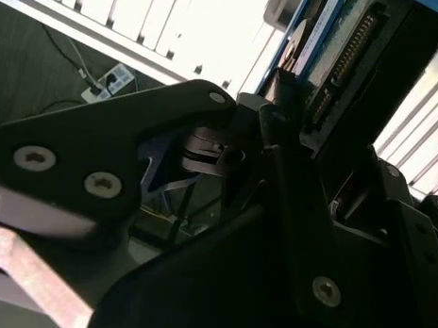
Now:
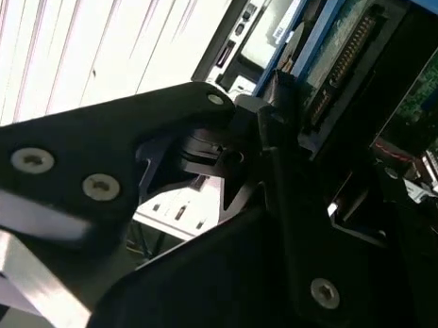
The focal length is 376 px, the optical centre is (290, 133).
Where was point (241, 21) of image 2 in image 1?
out of view
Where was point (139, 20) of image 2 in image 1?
out of view
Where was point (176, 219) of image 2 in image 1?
hidden
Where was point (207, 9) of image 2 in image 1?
out of view
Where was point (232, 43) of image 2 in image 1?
out of view
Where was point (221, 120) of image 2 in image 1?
on the gripper
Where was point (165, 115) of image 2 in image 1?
on the gripper
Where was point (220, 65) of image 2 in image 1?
out of view
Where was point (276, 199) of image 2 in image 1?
on the gripper
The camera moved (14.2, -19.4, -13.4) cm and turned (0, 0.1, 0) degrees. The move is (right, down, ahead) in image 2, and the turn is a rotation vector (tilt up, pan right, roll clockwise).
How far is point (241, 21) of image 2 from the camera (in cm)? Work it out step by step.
Same point in image 1: out of view, so can't triangulate
Depth: about 29.2 cm
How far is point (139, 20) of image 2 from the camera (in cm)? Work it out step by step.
Same point in image 1: out of view, so can't triangulate
Depth: about 46.5 cm
